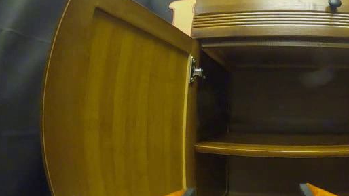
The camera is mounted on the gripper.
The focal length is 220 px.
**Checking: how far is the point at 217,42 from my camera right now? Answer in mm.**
About 396 mm.

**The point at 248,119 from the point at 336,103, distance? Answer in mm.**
About 310 mm.

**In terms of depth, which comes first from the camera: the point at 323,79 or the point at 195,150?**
The point at 195,150.

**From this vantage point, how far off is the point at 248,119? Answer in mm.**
About 669 mm.

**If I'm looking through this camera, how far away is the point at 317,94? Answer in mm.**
About 586 mm.

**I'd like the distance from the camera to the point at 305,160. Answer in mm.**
About 600 mm.

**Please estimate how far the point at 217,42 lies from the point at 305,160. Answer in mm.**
About 542 mm.

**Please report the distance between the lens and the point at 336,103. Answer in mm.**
About 564 mm.

